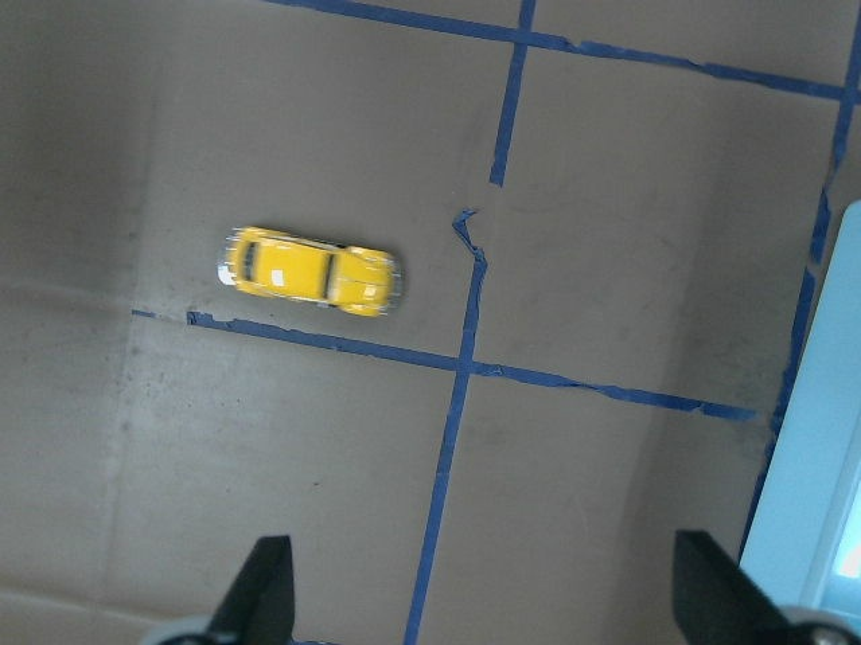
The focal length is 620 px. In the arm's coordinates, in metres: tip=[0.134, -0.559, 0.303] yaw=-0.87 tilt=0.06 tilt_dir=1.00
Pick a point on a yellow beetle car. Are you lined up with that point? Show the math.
Yellow beetle car: at (267, 262)
Spot straight below the gripper: (459, 386)
Offset right in the picture ≈ -0.136 m
Offset up in the picture ≈ 0.095 m
Picture right, in the arm's axes = (cos(yaw), sin(yaw)) = (cos(-0.87), sin(-0.87)) = (0.645, -0.764)
Picture up, in the arm's axes = (-sin(yaw), cos(yaw)) = (0.764, 0.645)
Move = offset right × picture right + offset up × picture up = -0.136 × (0.645, -0.764) + 0.095 × (0.764, 0.645) = (-0.015, 0.165) m
Goal = tip + move = (0.134, -0.559) + (-0.015, 0.165) = (0.119, -0.394) m
Length of the move = √((-0.015)² + 0.165²) = 0.166 m
Lined up (within 0.02 m)? 0.166 ≥ 0.02, so no
